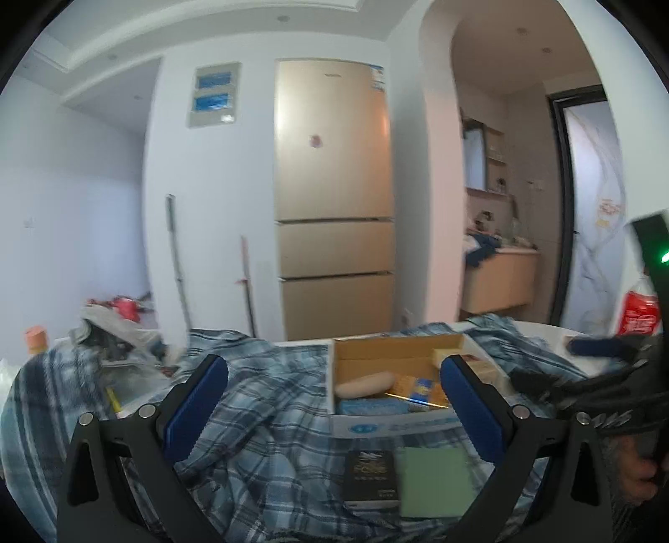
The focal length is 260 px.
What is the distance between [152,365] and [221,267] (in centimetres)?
129.3

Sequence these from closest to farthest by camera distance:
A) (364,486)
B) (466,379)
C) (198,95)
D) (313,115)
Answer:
(466,379)
(364,486)
(313,115)
(198,95)

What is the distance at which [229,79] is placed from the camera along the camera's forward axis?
1.20m

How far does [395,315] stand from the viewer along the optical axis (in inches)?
68.74

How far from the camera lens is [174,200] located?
1332mm

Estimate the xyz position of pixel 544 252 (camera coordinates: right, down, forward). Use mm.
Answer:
(1661, -229, 1523)

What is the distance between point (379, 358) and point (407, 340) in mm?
55

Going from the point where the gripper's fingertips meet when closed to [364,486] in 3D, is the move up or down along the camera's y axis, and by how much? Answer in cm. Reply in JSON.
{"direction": "down", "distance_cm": 14.0}

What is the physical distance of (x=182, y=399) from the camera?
2.90 inches

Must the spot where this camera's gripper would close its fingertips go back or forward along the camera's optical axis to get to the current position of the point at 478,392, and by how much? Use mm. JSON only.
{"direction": "back", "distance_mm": 54}

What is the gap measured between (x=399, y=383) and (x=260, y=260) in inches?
53.58

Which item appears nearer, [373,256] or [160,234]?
[373,256]

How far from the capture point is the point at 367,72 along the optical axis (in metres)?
0.92

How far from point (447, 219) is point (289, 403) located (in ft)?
4.12

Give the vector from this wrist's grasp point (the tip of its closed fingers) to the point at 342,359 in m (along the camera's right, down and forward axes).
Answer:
(0.014, 0.093, 0.282)

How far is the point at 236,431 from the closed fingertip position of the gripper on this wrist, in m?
0.18

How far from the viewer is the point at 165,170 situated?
1.27 metres

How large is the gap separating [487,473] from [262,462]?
0.761ft

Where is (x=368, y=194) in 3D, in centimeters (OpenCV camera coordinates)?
(15.0, -38.2, 107.3)

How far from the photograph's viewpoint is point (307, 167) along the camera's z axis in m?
1.00

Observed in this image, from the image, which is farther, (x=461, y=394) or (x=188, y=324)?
(x=188, y=324)

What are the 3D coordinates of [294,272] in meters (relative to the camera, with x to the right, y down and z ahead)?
(-0.170, -0.041, 1.092)

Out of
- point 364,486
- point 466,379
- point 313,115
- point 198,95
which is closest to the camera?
point 466,379

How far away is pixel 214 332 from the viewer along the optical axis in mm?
420

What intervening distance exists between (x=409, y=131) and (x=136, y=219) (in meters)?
3.34

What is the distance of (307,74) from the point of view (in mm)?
879

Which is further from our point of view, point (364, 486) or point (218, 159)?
point (218, 159)
